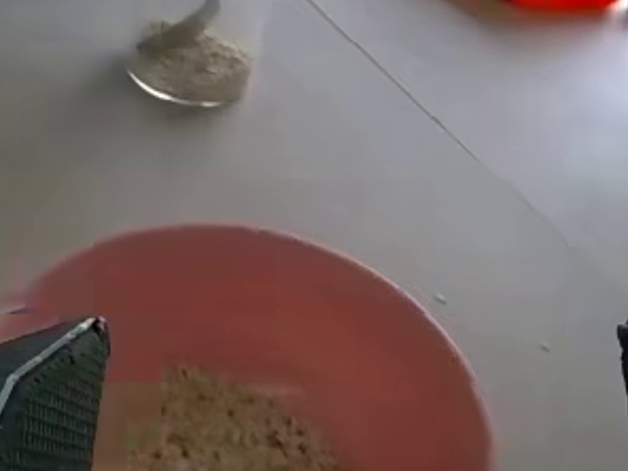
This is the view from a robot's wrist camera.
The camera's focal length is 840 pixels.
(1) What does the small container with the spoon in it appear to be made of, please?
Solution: Clear glass or plastic
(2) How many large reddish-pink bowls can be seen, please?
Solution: Just one
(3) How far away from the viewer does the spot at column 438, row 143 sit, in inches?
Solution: From the lens, the spot at column 438, row 143 is about 17 in away.
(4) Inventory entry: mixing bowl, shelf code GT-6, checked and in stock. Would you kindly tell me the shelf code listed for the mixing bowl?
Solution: The shelf code listed for the mixing bowl is GT-6.
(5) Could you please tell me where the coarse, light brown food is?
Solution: It is inside the large reddish-pink bowl.
